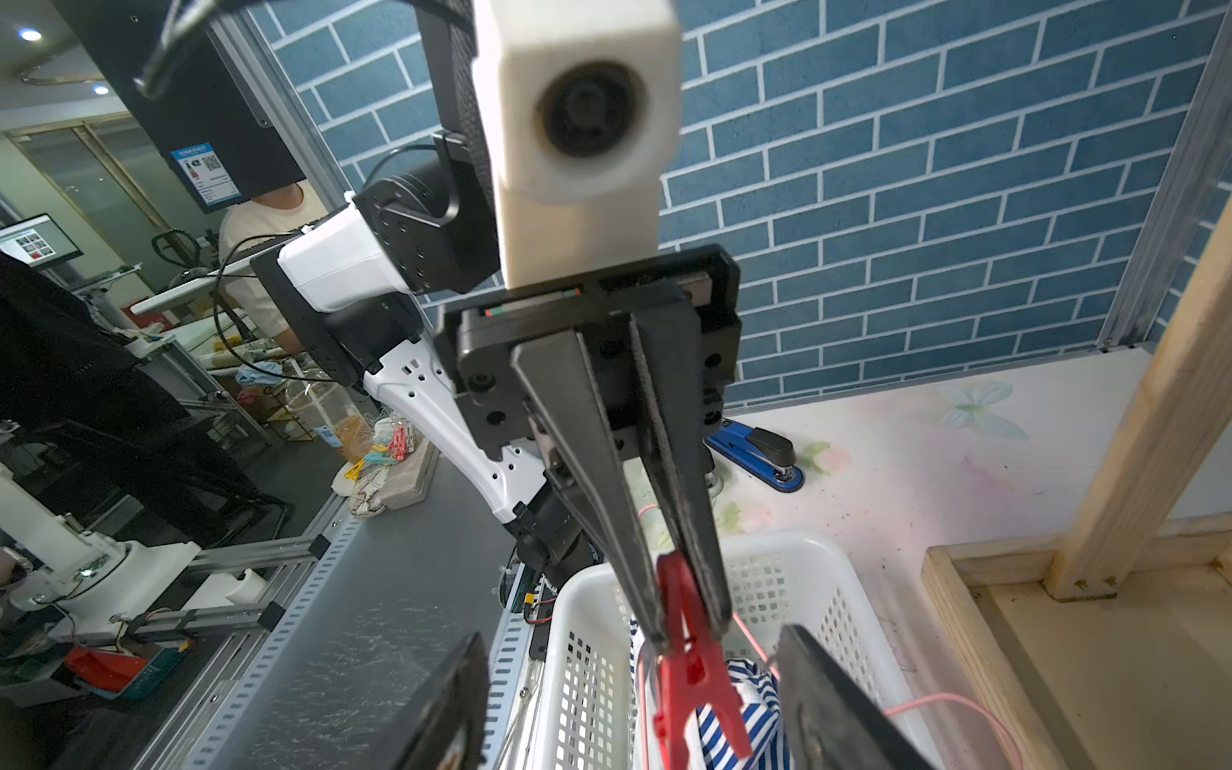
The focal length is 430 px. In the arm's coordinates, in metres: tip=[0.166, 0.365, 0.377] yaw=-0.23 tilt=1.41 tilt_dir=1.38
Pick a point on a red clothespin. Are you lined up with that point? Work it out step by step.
Red clothespin: pixel (695, 683)
Where the gripper would land if lowered straight down: (654, 711)
Offset right in the picture ≈ 0.011 m
Offset up in the picture ≈ 0.005 m
Picture right, in the arm's axes = (cos(yaw), sin(yaw)) = (cos(-0.23), sin(-0.23)) = (0.974, -0.228)
Picture up, in the arm's axes = (-sin(yaw), cos(yaw)) = (0.228, 0.974)
Move = offset right · picture right + offset up · picture up = 0.011 · (0.974, -0.228) + 0.005 · (0.228, 0.974) = (0.012, 0.002) m
Goal = tip + move = (0.166, 0.365) + (0.012, 0.002) = (0.178, 0.367) m
Distance to move = √(0.012² + 0.002²) = 0.012 m
Lined up (within 0.02 m)? 0.012 < 0.02, so yes
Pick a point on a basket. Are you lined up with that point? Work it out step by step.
Basket: pixel (793, 581)
Where the gripper would land if lowered straight down: (654, 711)
Offset right in the picture ≈ 0.087 m
Offset up in the picture ≈ 0.188 m
Picture right, in the arm's axes = (cos(yaw), sin(yaw)) = (cos(-0.23), sin(-0.23)) = (0.974, -0.228)
Picture up, in the arm's axes = (-sin(yaw), cos(yaw)) = (0.228, 0.974)
Move = offset right · picture right + offset up · picture up = 0.087 · (0.974, -0.228) + 0.188 · (0.228, 0.974) = (0.128, 0.163) m
Goal = tip + move = (0.166, 0.365) + (0.128, 0.163) = (0.294, 0.528) m
Distance to move = √(0.128² + 0.163²) = 0.207 m
Lined up (within 0.02 m)? 0.207 ≥ 0.02, so no
